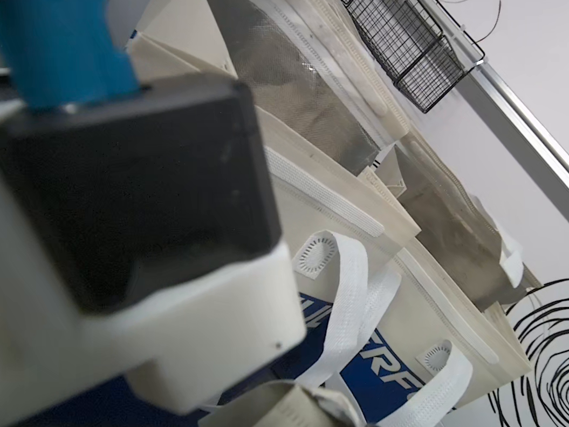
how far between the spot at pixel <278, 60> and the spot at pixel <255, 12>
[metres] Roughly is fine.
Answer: 0.04 metres.
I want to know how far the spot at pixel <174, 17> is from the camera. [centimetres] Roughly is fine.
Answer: 21 centimetres.
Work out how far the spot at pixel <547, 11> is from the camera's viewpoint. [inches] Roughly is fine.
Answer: 21 inches.
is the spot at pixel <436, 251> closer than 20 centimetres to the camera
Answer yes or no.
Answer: No.
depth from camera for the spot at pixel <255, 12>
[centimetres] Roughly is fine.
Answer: 25 centimetres.
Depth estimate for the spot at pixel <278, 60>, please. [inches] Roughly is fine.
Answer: 11 inches.
